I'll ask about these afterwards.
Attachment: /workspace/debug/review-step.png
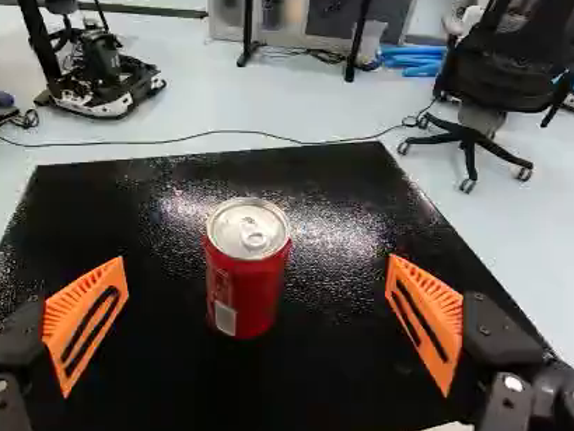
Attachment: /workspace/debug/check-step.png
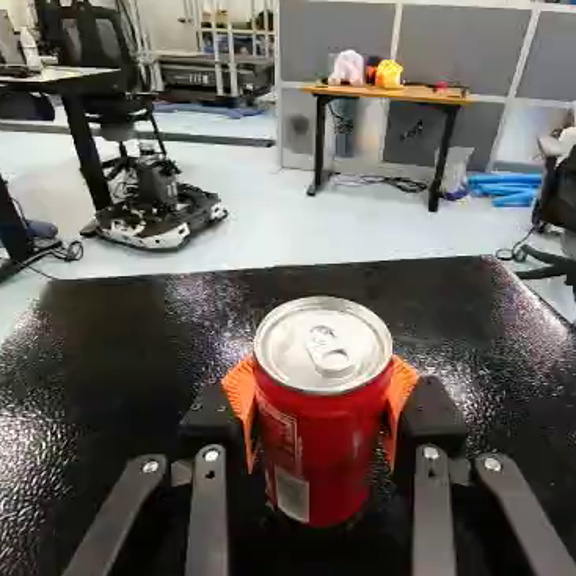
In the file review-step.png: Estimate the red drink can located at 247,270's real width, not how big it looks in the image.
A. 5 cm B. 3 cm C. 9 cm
A
